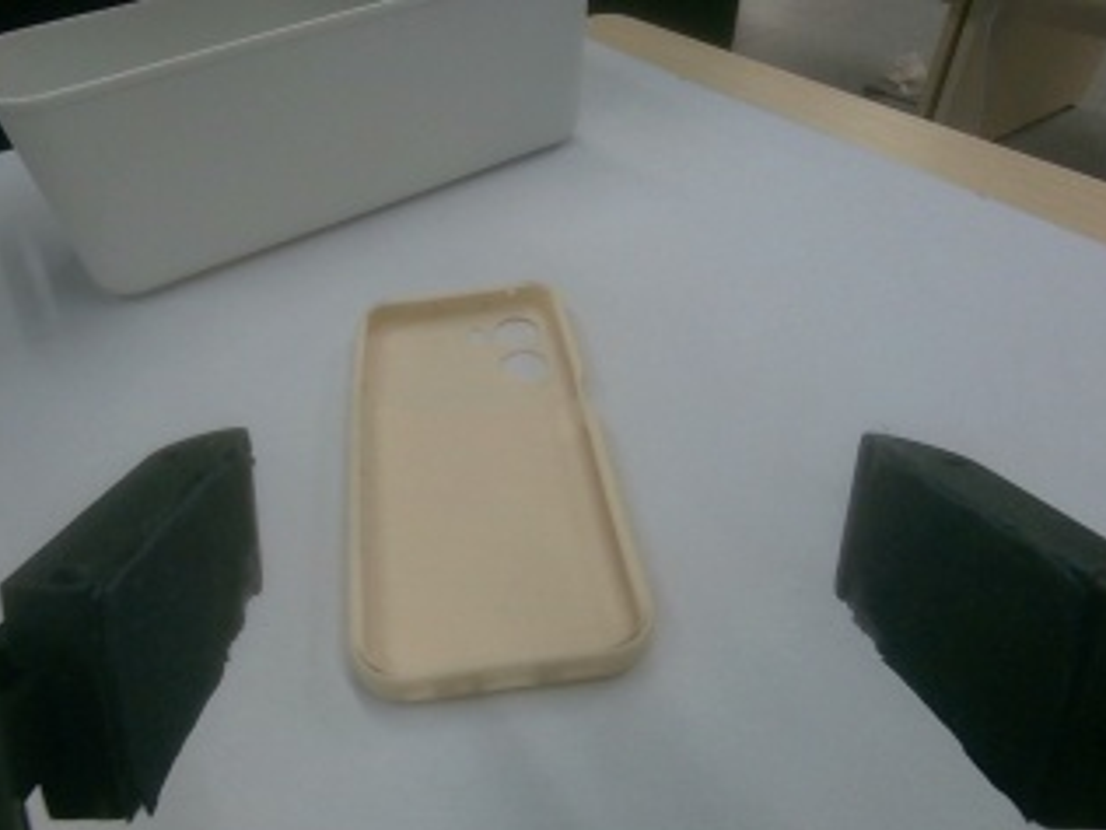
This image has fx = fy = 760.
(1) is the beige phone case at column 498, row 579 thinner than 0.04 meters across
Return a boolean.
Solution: False
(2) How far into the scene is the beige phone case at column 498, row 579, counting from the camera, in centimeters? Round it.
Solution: 22 centimeters
